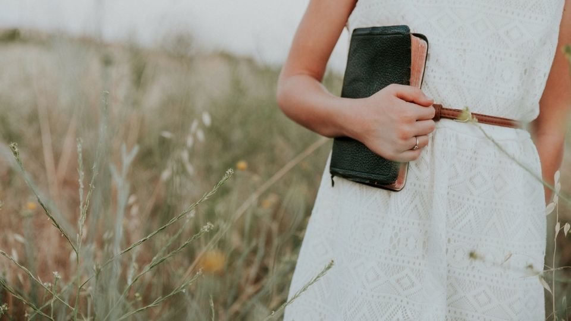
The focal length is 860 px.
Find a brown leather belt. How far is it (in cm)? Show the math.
Pixel: (477, 116)
Edges: (435, 109), (521, 125)
Size in the image = sqrt((521 - 435)**2 + (125 - 109)**2) = 87 px
Real size ~ 11.9 cm
Depth = focal length * real size / size in the image = 860 * 11.9 / 87 = 117.6 cm
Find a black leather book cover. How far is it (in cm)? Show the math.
Pixel: (363, 82)
Edges: (363, 183), (383, 26)
Size in the image = sqrt((383 - 363)**2 + (183 - 26)**2) = 158 px
Real size ~ 21.5 cm
Depth = focal length * real size / size in the image = 860 * 21.5 / 158 = 117.0 cm
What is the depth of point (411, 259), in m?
1.16
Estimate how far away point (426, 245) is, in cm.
116.6
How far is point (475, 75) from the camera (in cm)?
117.9
